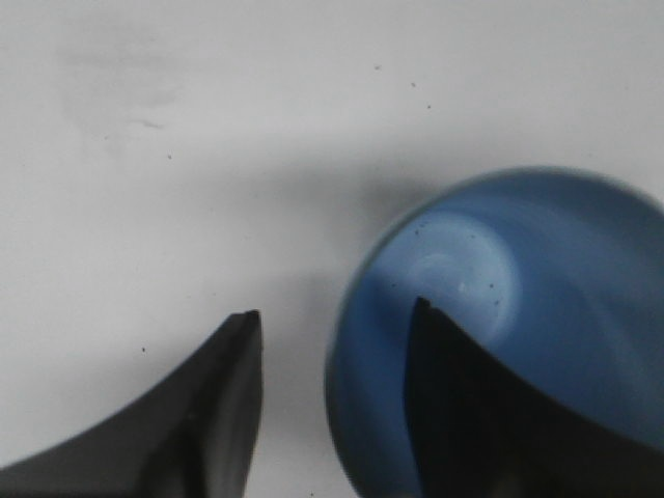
What's nearer the camera in this picture, the spot at (489,87) or the spot at (213,346)? Answer in a sentence. Of the spot at (489,87) and the spot at (213,346), nearest the camera position is the spot at (213,346).
Can you tell how far the spot at (3,336) is from the camera? Report lengths in cm. Answer in a sentence. Seen from the camera, the spot at (3,336) lies at a depth of 16.2 centimetres.
Find the distance between the spot at (429,18) and the camera. Report lengths in cm. Answer in a sentence. The image puts the spot at (429,18) at a depth of 17.4 centimetres.
The spot at (627,273) to the spot at (253,180), how far? Report lengths in cm. Answer in a sentence. distance from the spot at (627,273) to the spot at (253,180) is roughly 12.3 centimetres
